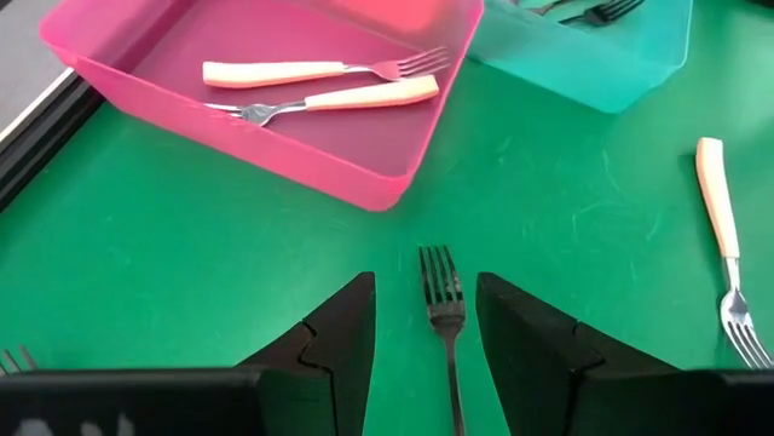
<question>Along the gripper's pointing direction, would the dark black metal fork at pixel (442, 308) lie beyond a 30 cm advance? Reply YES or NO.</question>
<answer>NO</answer>
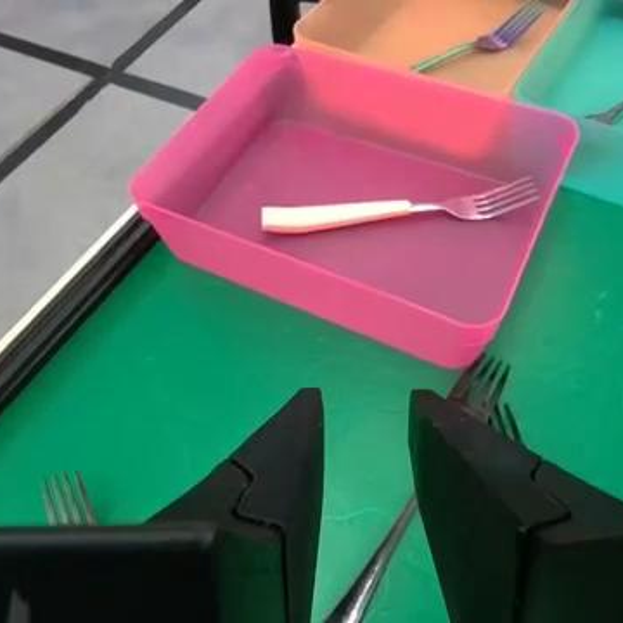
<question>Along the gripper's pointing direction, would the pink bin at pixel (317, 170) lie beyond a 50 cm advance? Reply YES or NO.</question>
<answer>NO</answer>
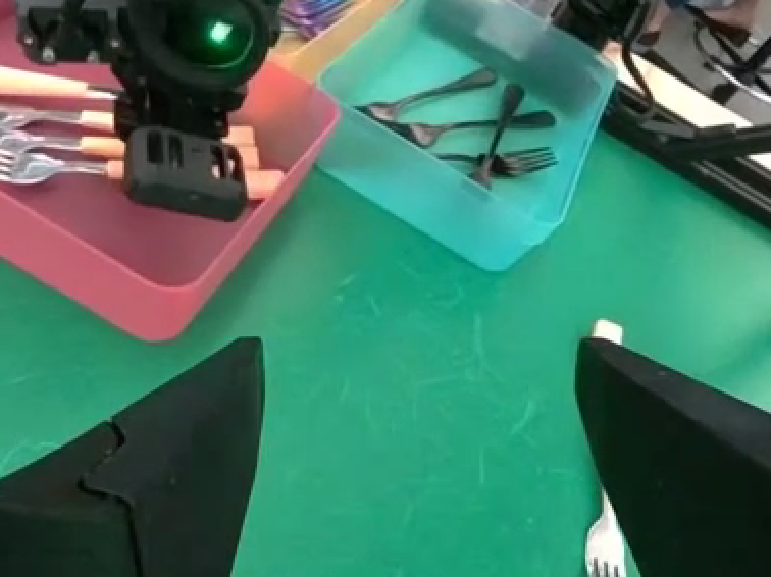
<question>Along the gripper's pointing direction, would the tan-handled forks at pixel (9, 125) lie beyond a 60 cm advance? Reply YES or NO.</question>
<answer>NO</answer>
